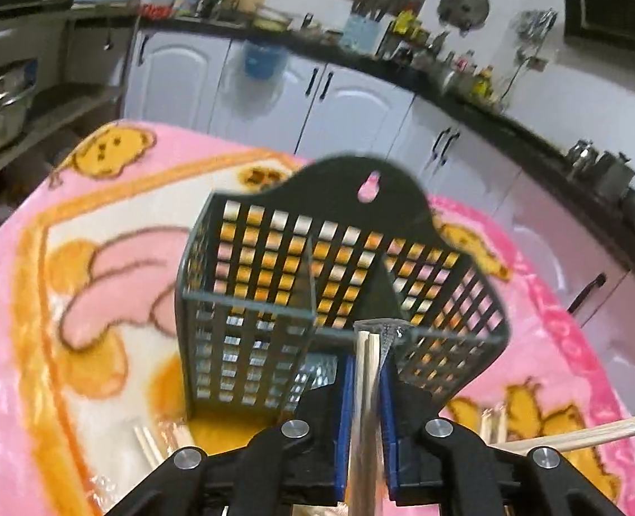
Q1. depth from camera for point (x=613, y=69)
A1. around 85.5 centimeters

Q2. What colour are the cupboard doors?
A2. White

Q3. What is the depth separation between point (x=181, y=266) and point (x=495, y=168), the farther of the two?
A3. around 66.9 centimeters

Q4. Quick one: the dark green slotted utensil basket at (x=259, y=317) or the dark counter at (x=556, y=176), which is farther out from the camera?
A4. the dark counter

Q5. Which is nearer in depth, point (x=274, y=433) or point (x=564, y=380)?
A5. point (x=274, y=433)

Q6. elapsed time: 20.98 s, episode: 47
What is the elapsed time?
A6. The elapsed time is 20.98 s.

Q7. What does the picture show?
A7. A gripper holds wrapped chopsticks in front of a dark green slotted basket on a colourful cloth in a kitchen.

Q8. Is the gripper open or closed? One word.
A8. Closed

